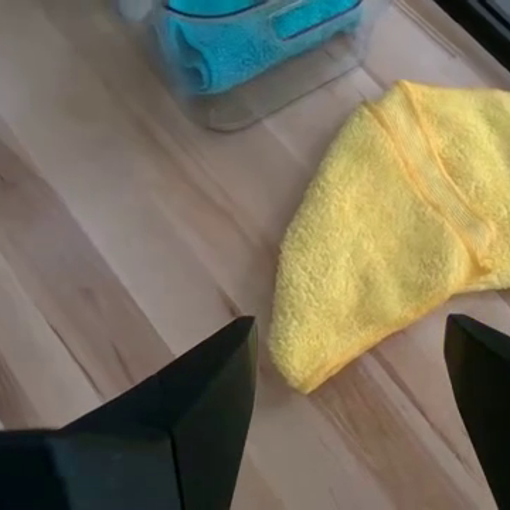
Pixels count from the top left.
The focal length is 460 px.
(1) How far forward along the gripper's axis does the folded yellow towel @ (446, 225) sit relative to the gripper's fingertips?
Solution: 17.7 cm.
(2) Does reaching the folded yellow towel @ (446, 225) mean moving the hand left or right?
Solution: Looks like right.
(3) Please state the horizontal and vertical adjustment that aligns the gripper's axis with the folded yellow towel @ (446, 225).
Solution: The gripper should go 7.2 cm right and 2.6 cm down.
